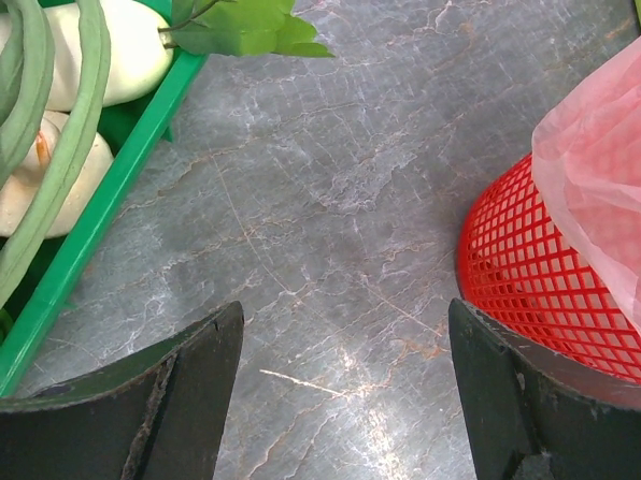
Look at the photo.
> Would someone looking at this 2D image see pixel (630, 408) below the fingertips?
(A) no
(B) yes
(B)
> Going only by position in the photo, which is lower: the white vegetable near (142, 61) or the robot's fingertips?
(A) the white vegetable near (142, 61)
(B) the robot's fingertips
(B)
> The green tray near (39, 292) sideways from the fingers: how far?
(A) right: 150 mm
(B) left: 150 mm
(B)
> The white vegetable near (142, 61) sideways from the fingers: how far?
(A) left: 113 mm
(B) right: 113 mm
(A)
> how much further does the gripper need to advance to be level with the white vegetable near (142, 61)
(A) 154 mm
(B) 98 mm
(A)
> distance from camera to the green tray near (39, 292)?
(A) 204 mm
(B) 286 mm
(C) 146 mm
(A)
